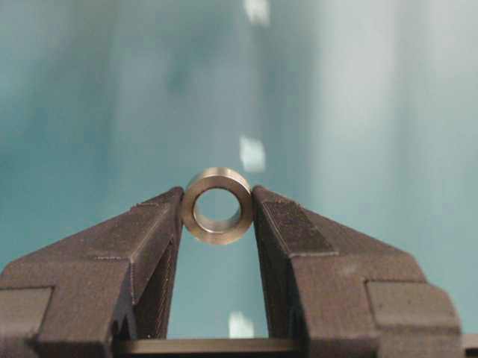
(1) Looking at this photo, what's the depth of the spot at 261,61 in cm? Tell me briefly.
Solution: About 21.3 cm from the camera.
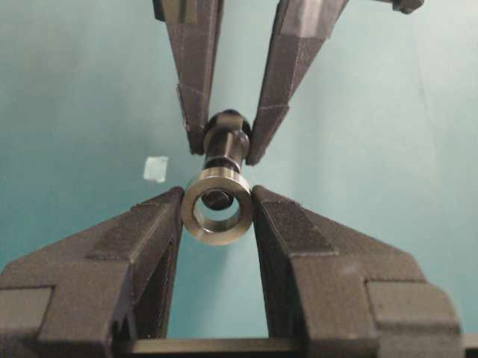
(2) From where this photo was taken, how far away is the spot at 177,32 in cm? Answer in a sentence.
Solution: I'd estimate 10.0 cm.
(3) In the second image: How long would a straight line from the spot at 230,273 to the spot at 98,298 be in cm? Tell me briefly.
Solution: 11.3 cm or so.
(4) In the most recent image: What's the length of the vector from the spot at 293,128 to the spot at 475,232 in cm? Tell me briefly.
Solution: Close to 9.5 cm.
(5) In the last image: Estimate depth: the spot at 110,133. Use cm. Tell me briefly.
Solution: Maybe 19.3 cm.
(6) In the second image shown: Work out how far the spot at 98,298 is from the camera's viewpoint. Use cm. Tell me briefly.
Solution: 6.8 cm from the camera.
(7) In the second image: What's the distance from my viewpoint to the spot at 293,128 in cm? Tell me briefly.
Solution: Somewhere near 21.8 cm.
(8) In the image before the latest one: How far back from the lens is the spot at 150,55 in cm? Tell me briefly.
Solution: Roughly 21.0 cm.
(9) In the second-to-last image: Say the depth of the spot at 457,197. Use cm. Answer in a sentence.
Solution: I'd say 20.2 cm.
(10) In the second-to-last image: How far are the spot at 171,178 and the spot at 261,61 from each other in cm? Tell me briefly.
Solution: 6.7 cm
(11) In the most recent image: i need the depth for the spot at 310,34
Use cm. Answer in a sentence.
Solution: I'd say 10.1 cm.
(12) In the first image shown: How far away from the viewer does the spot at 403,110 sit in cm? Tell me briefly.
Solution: 21.2 cm or so.
